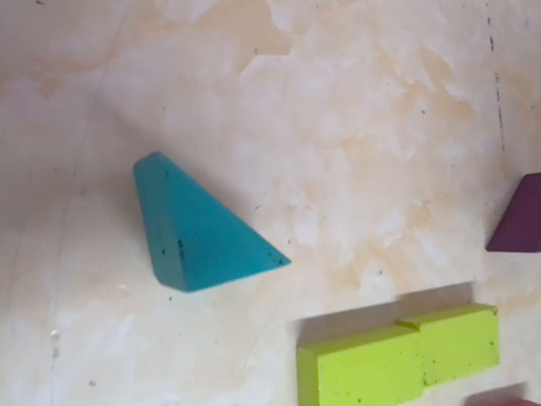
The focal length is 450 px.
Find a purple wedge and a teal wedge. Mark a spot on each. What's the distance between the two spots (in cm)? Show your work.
Purple wedge: pixel (540, 214), depth ≈ 24.6 cm
Teal wedge: pixel (197, 231), depth ≈ 13.7 cm
Difference in the image plane ≈ 17.6 cm
Depth difference = 24.6 − 13.7 = 10.9 cm
Straight-line distance = √(difference in the image plane² + depth difference²) = √(17.6² + 10.9²) = 20.7 cm
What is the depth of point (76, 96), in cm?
14.8
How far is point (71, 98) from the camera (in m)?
0.147
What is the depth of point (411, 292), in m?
0.226
